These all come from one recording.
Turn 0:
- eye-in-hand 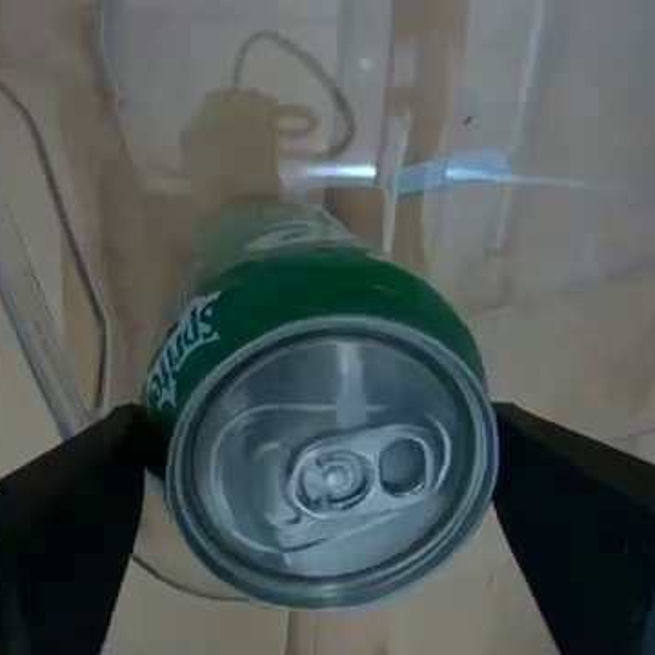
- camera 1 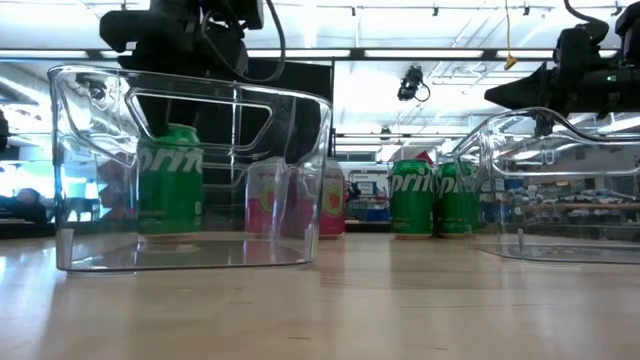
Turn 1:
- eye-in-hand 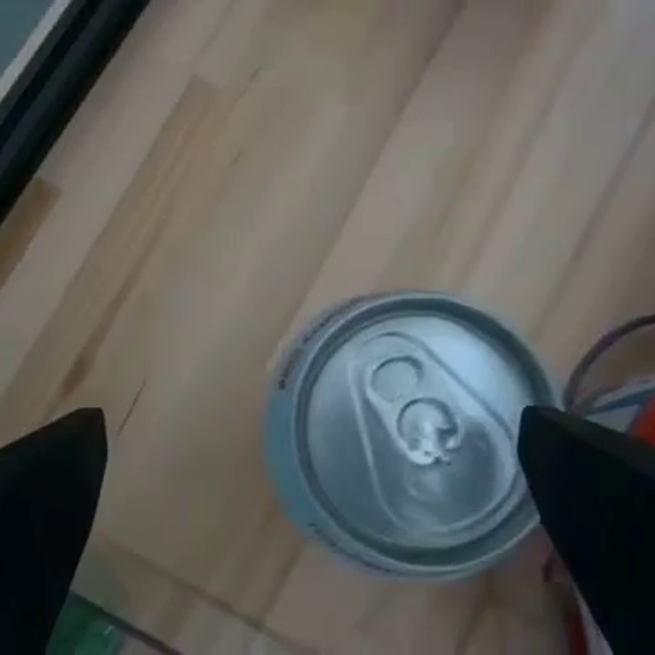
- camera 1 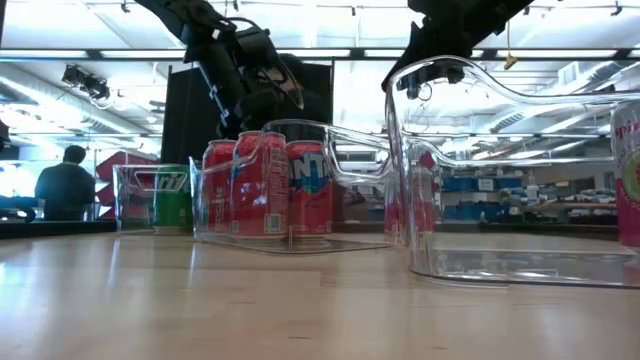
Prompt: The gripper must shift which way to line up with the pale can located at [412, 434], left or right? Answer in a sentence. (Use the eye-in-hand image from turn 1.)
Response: For the pale can located at [412, 434], it's right.

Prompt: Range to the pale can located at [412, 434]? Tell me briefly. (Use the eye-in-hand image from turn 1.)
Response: Close to 4.6 inches.

